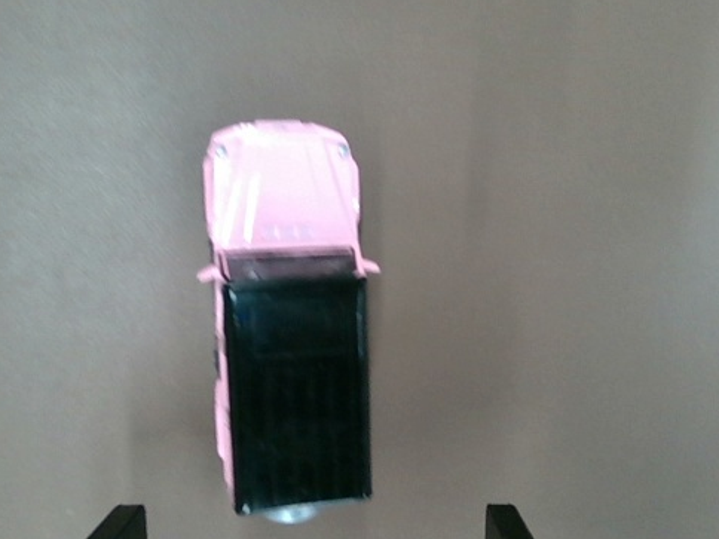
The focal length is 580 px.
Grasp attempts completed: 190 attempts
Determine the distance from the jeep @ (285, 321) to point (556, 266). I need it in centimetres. 12.2 cm
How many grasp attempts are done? 190 attempts have been completed.
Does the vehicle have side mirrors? Yes, a small mirror sticks out on each side.
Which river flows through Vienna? The Danube
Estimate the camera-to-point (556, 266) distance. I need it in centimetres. 23.2 cm
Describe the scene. A pink toy vehicle with a black roof is seen from above on a plain grey-brown surface. Two dark gripper tips show at the bottom edge of the photo.
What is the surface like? It is a plain grey-brown surface with faint shadows or reflections.
